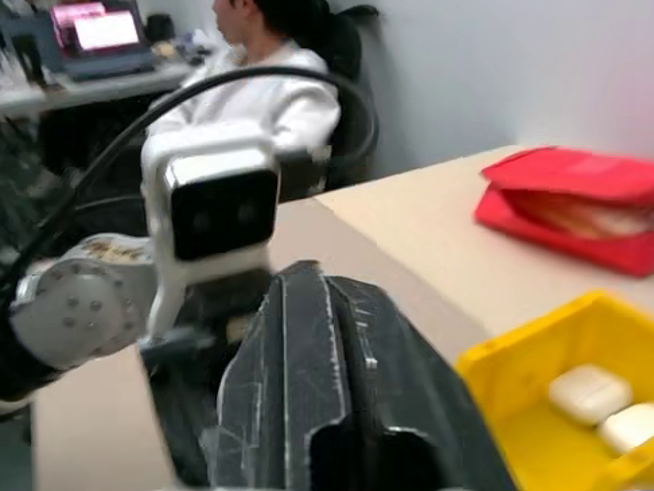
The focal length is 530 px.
closer to camera: point (x=113, y=307) or point (x=210, y=232)?

Point (x=210, y=232).

depth from camera for point (x=444, y=328)

~49.4 centimeters.

Please tell me the depth of point (x=540, y=248) as seen from the camera.

~61.6 centimeters.

Between point (x=203, y=419) and point (x=311, y=293), which is at greater depth?

Point (x=203, y=419).

Give me the depth of point (x=93, y=36).

~167.3 centimeters.

Estimate, in the real 3D scene, the distance from point (x=93, y=36) to point (x=210, y=232).

~177.0 centimeters.

Roughly how far is point (x=113, y=307) from point (x=540, y=248) in the actual scene?

~49.3 centimeters.

